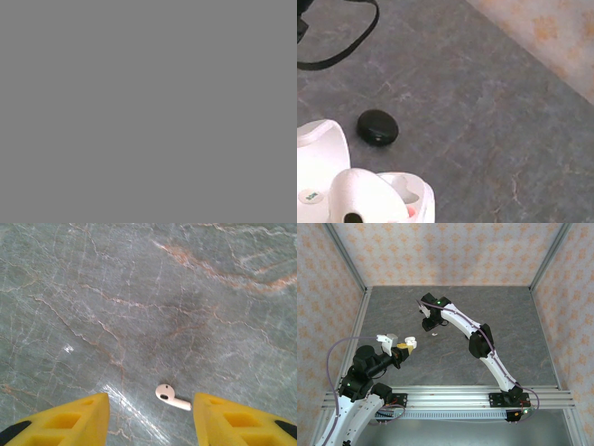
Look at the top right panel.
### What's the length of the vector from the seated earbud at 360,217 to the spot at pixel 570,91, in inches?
30.9 in

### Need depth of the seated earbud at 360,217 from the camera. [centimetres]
7.3 cm

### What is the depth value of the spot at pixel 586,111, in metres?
0.791 m

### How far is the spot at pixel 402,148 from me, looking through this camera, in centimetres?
52.0 cm

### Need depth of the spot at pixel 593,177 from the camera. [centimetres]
65.2 cm

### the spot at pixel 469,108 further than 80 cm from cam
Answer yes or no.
no

